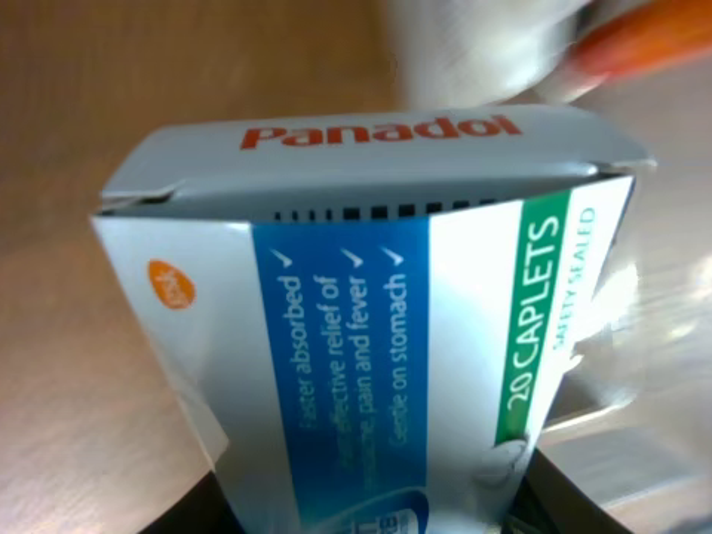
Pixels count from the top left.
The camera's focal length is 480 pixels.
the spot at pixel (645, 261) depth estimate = 29 cm
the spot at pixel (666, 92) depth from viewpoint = 27 cm
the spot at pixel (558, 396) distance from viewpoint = 31 cm
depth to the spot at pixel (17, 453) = 28 cm
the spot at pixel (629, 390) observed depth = 31 cm
